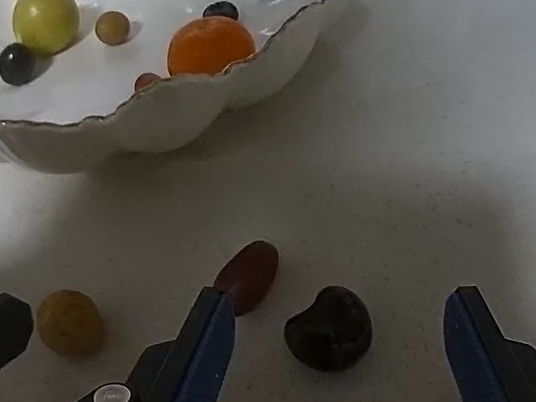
Q1. Teleop here, how wide is the dark wrinkled fruit at [328, 336] so I can set the jaws?
A1. 1.1 in

Q2. For my depth test, please say which of the dark wrinkled fruit at [328, 336] and the blueberry at [20, 63] is the farther object.
A. the dark wrinkled fruit
B. the blueberry
A2. B

